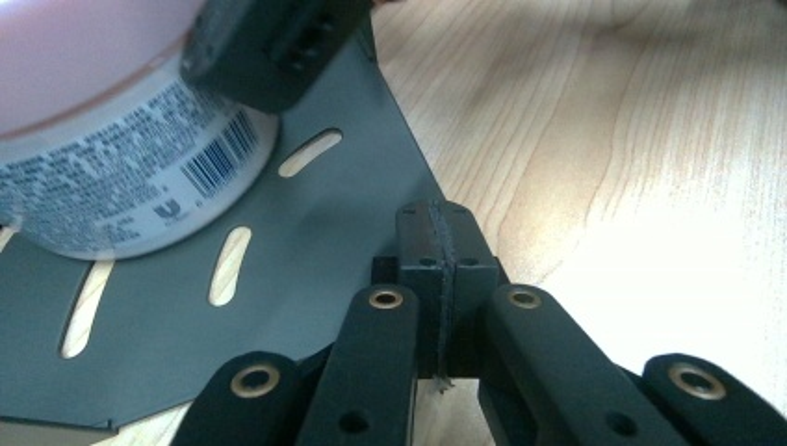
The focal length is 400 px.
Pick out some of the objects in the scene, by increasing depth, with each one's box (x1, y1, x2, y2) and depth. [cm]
1. black plastic part: [297, 284, 418, 446], 5.1 cm
2. black plastic part: [484, 284, 687, 444], 5.1 cm
3. black plastic part: [642, 353, 787, 446], 5.7 cm
4. black plastic part: [397, 201, 499, 377], 7.9 cm
5. black plastic part: [182, 0, 371, 113], 8.5 cm
6. white plastic tub: [0, 0, 278, 258], 9.2 cm
7. dark gray slotted plate: [0, 45, 442, 427], 10.8 cm

